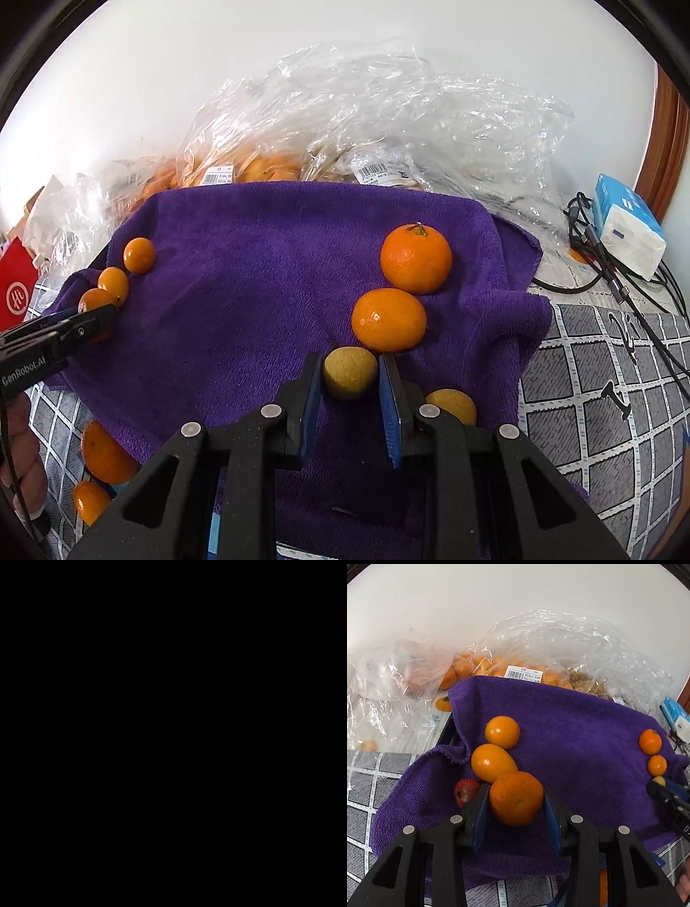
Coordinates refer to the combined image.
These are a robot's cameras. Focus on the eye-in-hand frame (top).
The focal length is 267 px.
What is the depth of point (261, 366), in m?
0.131
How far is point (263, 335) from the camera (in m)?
0.144
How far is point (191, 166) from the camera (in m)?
0.260
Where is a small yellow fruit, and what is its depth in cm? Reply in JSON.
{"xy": [349, 372], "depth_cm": 10.6}
